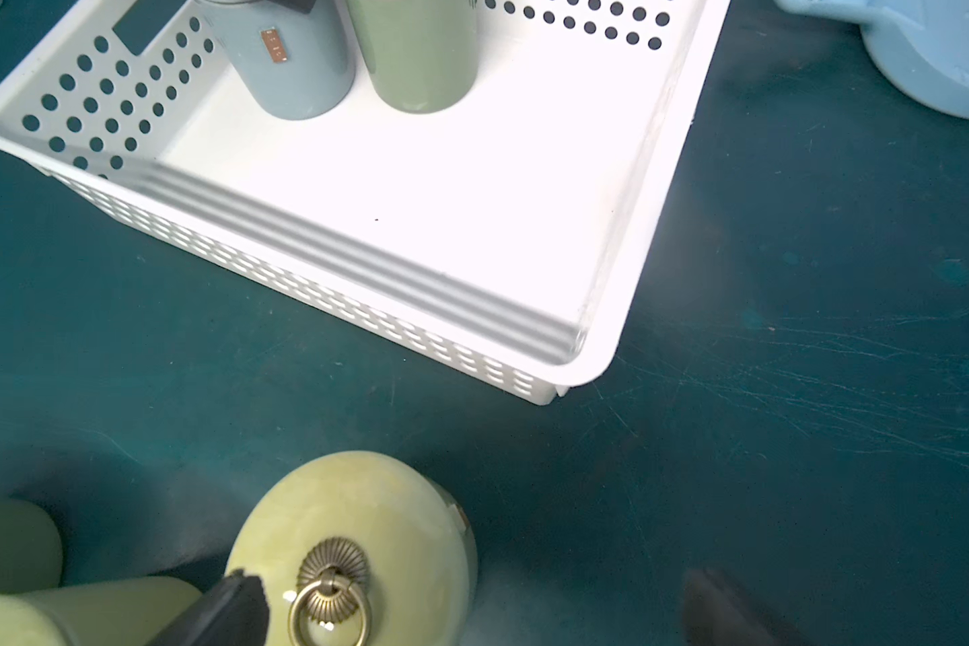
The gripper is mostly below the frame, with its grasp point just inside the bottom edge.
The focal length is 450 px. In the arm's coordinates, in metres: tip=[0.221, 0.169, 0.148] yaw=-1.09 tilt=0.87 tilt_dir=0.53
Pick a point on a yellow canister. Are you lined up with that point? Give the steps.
Yellow canister: pixel (355, 542)
Going straight down, the gripper lands at: (485, 580)
Offset right in the picture ≈ -0.039 m
Offset up in the picture ≈ 0.014 m
Picture right, in the arm's axes = (cos(yaw), sin(yaw)) = (cos(-1.09), sin(-1.09)) = (0.462, -0.887)
Picture up, in the arm's axes = (-sin(yaw), cos(yaw)) = (0.887, 0.462)
Move = offset right × picture right + offset up × picture up = -0.039 × (0.462, -0.887) + 0.014 × (0.887, 0.462) = (-0.006, 0.041) m
New position = tip + move = (0.221, 0.169) + (-0.006, 0.041) = (0.215, 0.210) m
Distance to move = √((-0.006)² + 0.041²) = 0.041 m
Lined up (within 0.02 m)? 0.041 ≥ 0.02, so no
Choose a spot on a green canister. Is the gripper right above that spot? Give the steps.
Green canister: pixel (409, 3)
Going straight down, the gripper lands at: (485, 580)
Offset right in the picture ≈ -0.037 m
Offset up in the picture ≈ 0.275 m
Picture right, in the arm's axes = (cos(yaw), sin(yaw)) = (cos(-1.09), sin(-1.09)) = (0.462, -0.887)
Picture up, in the arm's axes = (-sin(yaw), cos(yaw)) = (0.887, 0.462)
Move = offset right × picture right + offset up × picture up = -0.037 × (0.462, -0.887) + 0.275 × (0.887, 0.462) = (0.227, 0.160) m
New position = tip + move = (0.221, 0.169) + (0.227, 0.160) = (0.448, 0.329) m
Distance to move = √(0.227² + 0.160²) = 0.278 m
Lined up (within 0.02 m)? 0.278 ≥ 0.02, so no
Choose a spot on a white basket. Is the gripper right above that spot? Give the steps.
White basket: pixel (459, 227)
Going straight down, the gripper lands at: (485, 580)
Offset right in the picture ≈ -0.014 m
Offset up in the picture ≈ 0.194 m
Picture right, in the arm's axes = (cos(yaw), sin(yaw)) = (cos(-1.09), sin(-1.09)) = (0.462, -0.887)
Picture up, in the arm's axes = (-sin(yaw), cos(yaw)) = (0.887, 0.462)
Move = offset right × picture right + offset up × picture up = -0.014 × (0.462, -0.887) + 0.194 × (0.887, 0.462) = (0.166, 0.102) m
New position = tip + move = (0.221, 0.169) + (0.166, 0.102) = (0.387, 0.271) m
Distance to move = √(0.166² + 0.102²) = 0.195 m
Lined up (within 0.02 m)? 0.195 ≥ 0.02, so no
